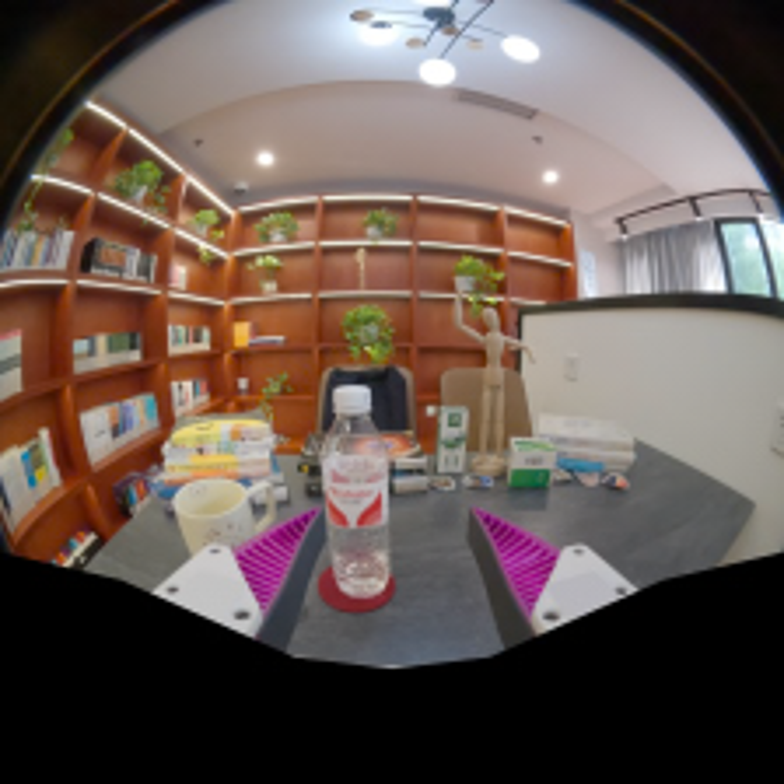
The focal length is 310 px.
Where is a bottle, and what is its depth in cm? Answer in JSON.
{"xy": [355, 460], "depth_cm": 23.8}
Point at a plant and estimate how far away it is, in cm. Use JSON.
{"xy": [369, 330], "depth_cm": 234.4}
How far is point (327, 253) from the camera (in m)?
2.397
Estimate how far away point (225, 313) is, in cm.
222.4
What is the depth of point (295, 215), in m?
2.303
